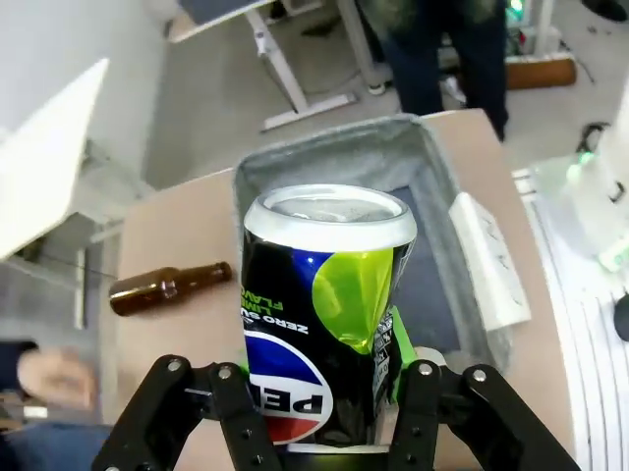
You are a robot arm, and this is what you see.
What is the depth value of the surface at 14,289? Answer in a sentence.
Its depth is about 159.3cm.

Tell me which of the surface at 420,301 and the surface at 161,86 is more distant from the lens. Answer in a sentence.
The surface at 161,86 lies farther out.

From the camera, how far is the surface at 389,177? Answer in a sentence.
That's 42.4cm.

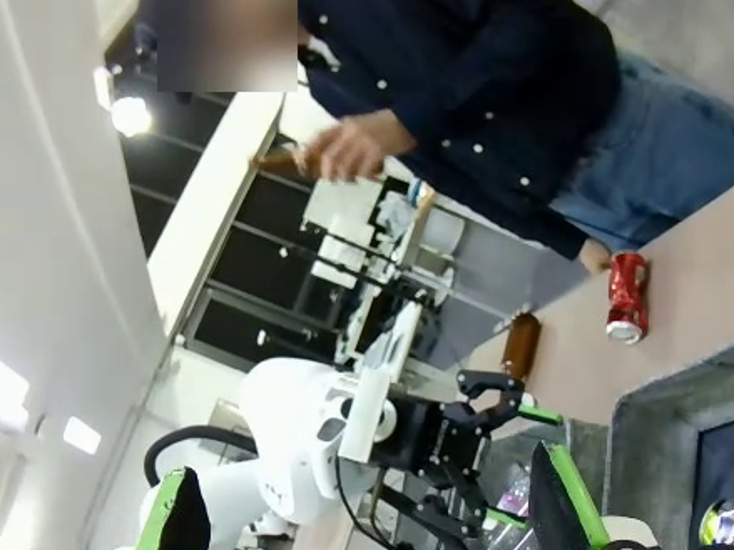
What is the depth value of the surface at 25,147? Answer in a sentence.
Its depth is about 229.0cm.

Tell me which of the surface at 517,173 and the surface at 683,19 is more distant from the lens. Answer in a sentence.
The surface at 683,19 lies farther out.

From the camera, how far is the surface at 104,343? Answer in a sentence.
That's 403.0cm.

